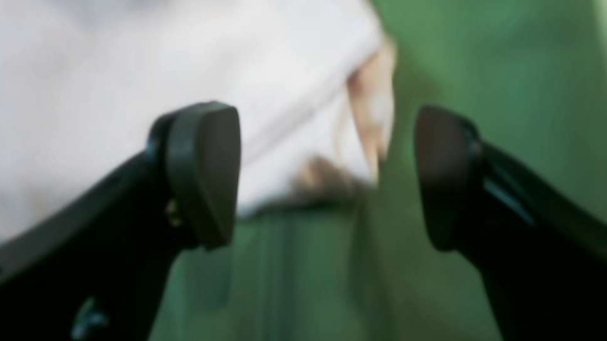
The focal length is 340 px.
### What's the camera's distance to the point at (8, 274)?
About 52 millimetres

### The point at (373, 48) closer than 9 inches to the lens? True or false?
True

